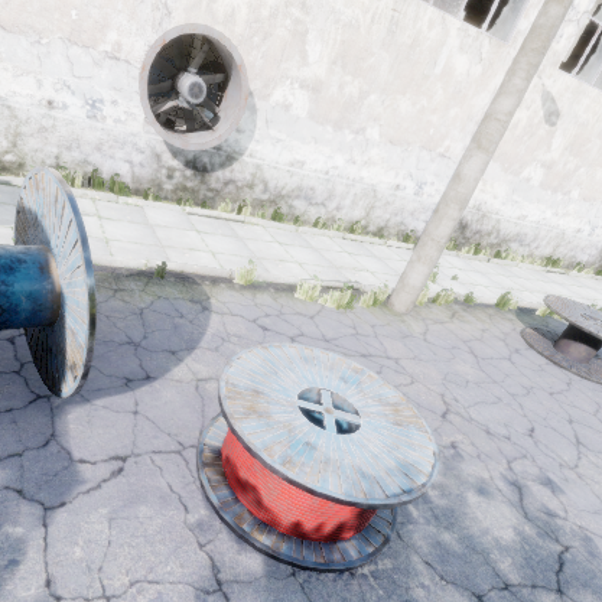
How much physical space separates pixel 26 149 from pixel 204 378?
6.88 m

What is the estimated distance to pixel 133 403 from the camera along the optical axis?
459 centimetres

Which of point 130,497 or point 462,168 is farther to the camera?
point 462,168

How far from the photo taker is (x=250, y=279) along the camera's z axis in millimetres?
8213

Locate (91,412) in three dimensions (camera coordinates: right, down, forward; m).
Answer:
(-2.08, 1.11, 4.27)

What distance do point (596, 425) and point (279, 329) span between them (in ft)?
17.9

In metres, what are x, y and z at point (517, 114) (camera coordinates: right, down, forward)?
(5.96, -5.13, 14.43)

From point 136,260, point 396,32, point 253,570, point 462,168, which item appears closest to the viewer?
point 253,570

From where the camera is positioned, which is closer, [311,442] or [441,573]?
[311,442]

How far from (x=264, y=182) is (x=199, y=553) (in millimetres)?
9706

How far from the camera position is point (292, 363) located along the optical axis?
15.4 feet

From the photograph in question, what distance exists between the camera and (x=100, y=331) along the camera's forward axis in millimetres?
5484

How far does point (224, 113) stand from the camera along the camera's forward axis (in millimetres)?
10459

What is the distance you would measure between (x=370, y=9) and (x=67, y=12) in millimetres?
6288

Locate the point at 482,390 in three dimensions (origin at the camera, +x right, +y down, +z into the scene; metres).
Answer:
(2.86, 1.48, 7.71)

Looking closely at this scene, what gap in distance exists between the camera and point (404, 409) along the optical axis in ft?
15.4

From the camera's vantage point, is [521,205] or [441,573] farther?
[521,205]

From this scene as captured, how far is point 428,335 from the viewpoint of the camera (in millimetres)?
8955

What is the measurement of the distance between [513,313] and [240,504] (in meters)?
9.96

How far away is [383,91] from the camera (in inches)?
475

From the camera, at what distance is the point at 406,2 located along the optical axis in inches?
442

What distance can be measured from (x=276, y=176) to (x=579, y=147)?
34.5 ft

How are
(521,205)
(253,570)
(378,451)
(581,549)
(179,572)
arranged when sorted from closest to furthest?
1. (179,572)
2. (253,570)
3. (378,451)
4. (581,549)
5. (521,205)
